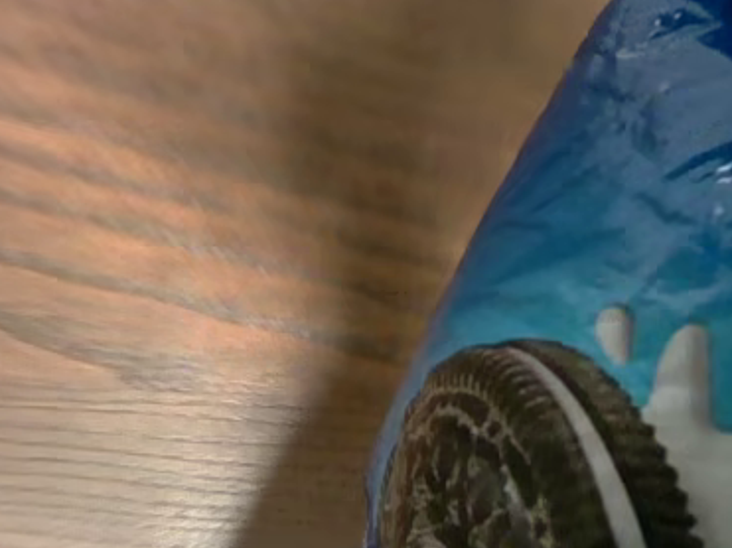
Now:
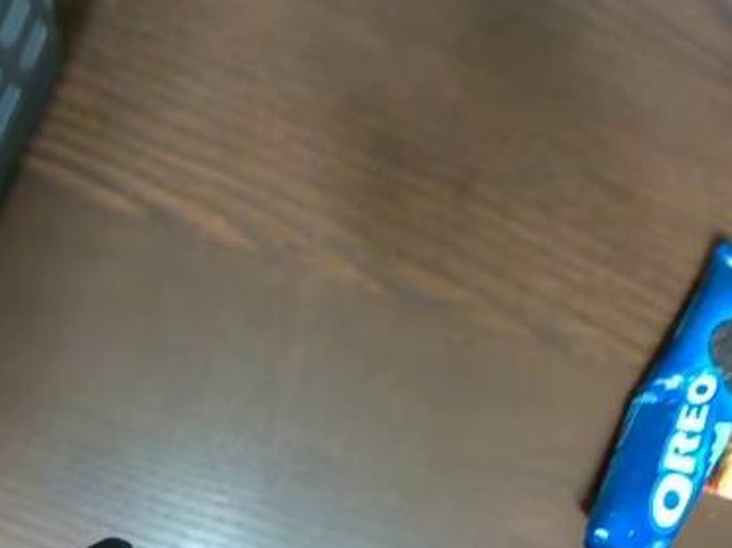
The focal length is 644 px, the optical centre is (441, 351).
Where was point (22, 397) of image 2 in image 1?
out of view
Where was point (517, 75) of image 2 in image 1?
out of view
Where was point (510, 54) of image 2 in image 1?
out of view
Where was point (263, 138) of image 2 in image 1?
out of view
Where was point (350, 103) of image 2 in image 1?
out of view
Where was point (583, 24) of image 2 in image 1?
out of view
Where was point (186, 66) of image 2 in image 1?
out of view
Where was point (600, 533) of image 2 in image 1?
out of view
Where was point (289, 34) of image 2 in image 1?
out of view
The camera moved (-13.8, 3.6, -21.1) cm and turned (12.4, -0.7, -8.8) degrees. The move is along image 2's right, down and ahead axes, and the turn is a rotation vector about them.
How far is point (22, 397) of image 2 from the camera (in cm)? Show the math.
Same point in image 1: out of view, so can't triangulate
Depth by eye ≈ 32.6 cm
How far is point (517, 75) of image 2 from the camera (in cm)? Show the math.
Same point in image 1: out of view, so can't triangulate
Depth by eye ≈ 37.0 cm
